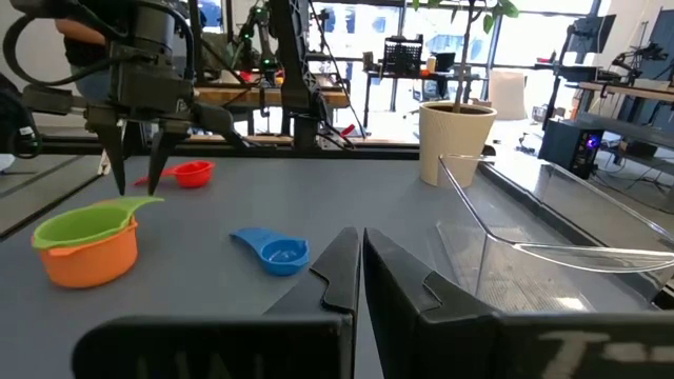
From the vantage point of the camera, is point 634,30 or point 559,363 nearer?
point 559,363

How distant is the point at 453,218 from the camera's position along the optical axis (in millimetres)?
520

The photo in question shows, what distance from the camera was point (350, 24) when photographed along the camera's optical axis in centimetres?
425.5

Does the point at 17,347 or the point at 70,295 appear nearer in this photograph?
the point at 17,347

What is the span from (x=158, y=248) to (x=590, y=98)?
196.46 inches

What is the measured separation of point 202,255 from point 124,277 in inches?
3.16

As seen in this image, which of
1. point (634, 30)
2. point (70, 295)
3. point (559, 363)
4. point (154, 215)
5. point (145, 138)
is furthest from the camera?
point (634, 30)

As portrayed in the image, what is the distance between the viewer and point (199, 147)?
0.792 metres

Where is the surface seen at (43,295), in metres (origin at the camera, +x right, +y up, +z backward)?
(-0.276, -0.099, -0.324)

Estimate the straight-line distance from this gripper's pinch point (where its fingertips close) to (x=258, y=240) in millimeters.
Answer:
306

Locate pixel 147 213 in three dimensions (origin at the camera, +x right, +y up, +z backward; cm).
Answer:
(-27.4, -3.2, -50.4)

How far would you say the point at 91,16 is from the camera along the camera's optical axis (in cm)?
30.3

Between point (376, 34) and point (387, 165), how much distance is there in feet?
13.454

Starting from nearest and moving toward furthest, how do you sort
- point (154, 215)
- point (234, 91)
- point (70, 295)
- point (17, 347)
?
point (17, 347), point (70, 295), point (154, 215), point (234, 91)

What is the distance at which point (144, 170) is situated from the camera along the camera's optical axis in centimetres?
68.4

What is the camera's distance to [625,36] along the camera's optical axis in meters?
3.848

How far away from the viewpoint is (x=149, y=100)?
1.077ft

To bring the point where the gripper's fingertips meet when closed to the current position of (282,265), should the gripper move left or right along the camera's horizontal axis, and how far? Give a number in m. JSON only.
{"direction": "left", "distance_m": 0.064}

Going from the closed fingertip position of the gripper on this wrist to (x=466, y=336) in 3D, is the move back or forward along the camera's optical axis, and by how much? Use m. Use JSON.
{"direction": "back", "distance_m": 0.067}

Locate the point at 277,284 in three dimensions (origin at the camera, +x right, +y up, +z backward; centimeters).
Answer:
(-5.8, -9.6, -35.2)

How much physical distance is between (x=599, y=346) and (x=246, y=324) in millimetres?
38

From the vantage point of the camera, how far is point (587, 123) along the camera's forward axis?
3.595 meters

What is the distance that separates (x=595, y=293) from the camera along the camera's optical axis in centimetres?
36.1

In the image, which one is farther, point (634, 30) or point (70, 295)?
point (634, 30)

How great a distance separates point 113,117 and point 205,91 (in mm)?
1945

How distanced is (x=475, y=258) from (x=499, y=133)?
5.005 meters

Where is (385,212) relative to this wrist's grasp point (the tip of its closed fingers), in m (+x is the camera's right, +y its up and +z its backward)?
(0.070, -0.014, -0.430)
